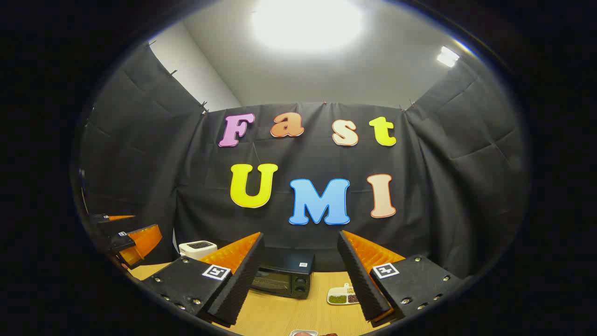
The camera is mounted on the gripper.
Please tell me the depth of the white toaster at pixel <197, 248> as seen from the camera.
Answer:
513 millimeters
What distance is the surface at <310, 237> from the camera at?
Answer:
732 millimeters
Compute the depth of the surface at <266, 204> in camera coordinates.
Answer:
827 millimeters
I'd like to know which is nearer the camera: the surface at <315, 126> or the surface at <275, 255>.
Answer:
The surface at <275, 255>
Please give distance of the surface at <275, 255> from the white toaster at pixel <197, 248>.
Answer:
393 millimeters
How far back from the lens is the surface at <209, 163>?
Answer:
946 millimeters
